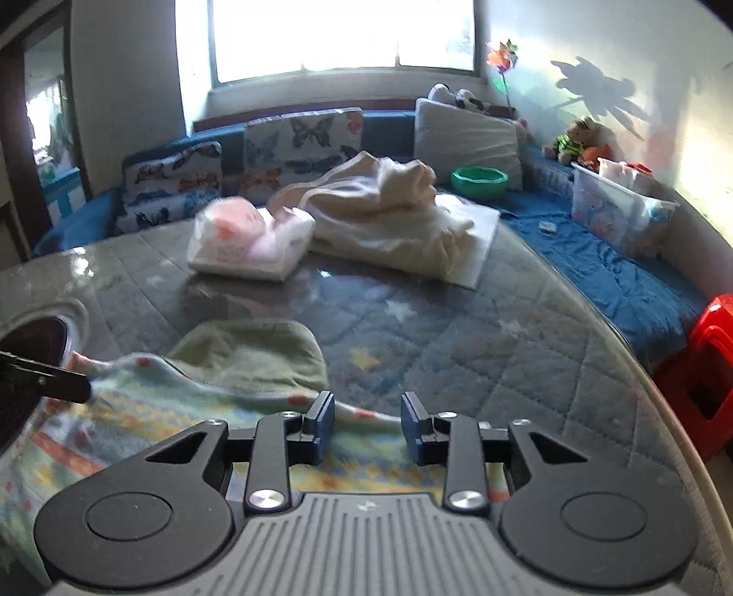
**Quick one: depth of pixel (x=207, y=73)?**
71.4 inches

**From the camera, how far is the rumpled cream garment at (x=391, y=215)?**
14.0 inches

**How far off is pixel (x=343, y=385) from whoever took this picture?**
8.2 inches

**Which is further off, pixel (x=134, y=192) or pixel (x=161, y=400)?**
pixel (x=134, y=192)

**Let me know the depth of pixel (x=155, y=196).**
56.8 inches

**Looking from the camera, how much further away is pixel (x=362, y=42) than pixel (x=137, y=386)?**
70.4 inches

